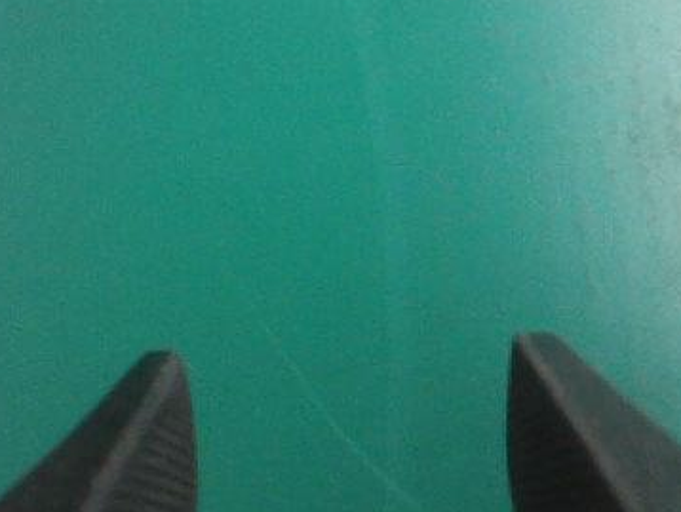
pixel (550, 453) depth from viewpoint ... 10 centimeters.
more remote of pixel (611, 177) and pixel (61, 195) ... Pixel (61, 195).
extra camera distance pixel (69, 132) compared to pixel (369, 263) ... 5 centimeters.
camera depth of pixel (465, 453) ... 33 centimeters.
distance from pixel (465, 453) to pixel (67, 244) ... 18 centimeters.
